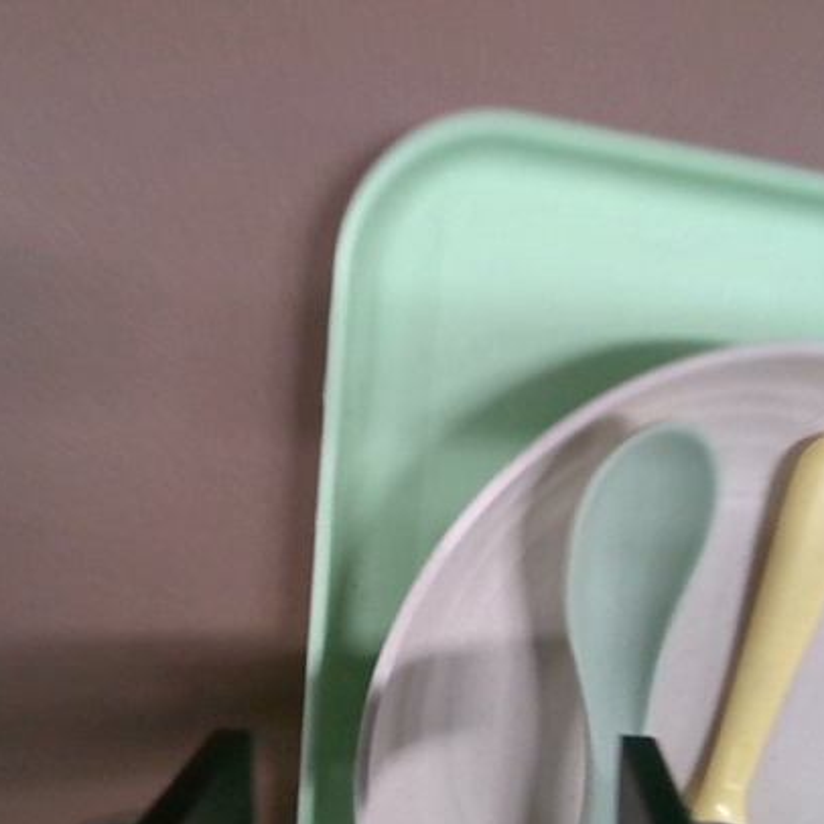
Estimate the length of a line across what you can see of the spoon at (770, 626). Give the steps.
Actual size: about 1.7 cm
Opposite edges: (749, 619), (808, 639)
Apparent size = sqrt((808 - 749)^2 + (639 - 619)^2) = 62 px
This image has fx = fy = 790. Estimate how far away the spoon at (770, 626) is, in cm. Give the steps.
Distance = focal length * actual size / apparent size = 790 * 1.7 / 62 = 21.7 cm
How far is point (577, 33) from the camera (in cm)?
17.3
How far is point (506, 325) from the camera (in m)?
0.18
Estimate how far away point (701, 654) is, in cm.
20.5
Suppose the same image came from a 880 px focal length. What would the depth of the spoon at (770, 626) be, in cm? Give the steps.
Distance = focal length * actual size / apparent size = 880 * 1.7 / 62 = 24.1 cm
